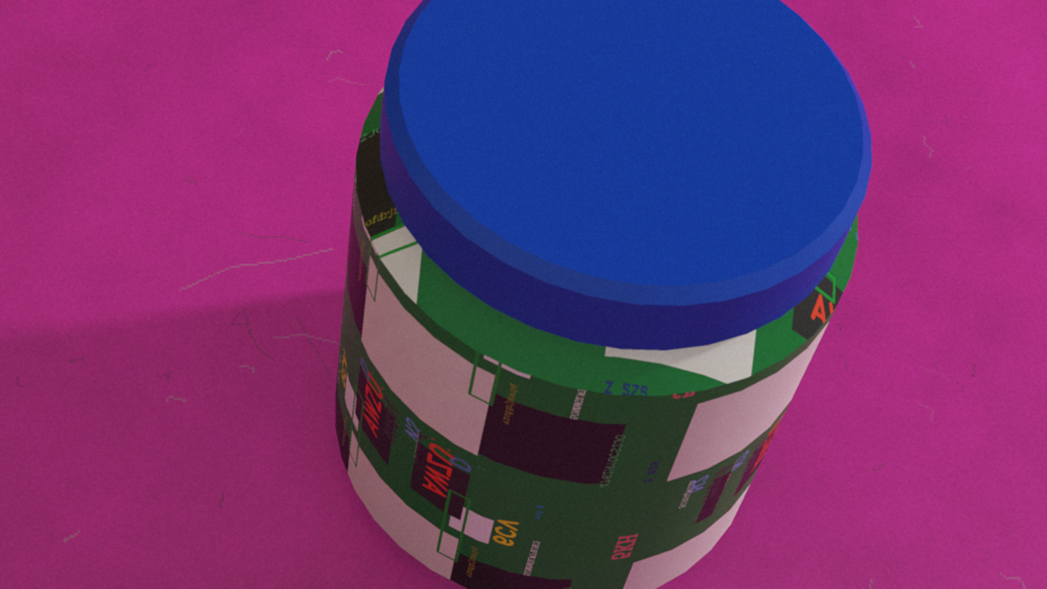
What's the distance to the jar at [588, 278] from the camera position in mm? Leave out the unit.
230

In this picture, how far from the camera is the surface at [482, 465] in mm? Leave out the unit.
266

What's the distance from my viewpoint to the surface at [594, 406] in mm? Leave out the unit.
246

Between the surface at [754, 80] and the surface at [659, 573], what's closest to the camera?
surface at [754, 80]

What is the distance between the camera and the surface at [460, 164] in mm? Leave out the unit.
239

